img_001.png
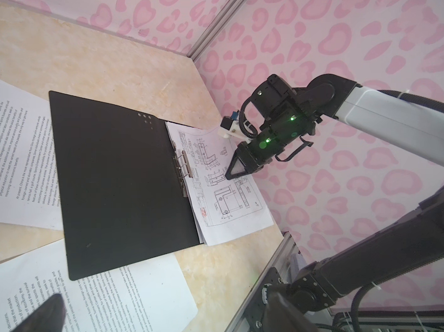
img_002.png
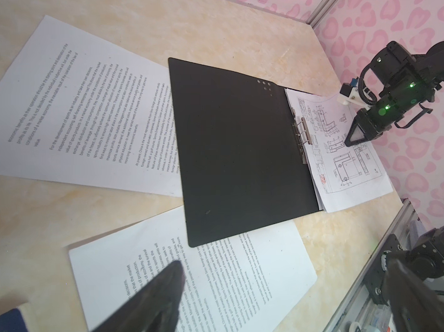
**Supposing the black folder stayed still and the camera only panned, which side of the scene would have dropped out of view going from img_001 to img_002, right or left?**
Right.

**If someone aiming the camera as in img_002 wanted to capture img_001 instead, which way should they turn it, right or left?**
Right.

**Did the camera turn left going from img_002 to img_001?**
No.

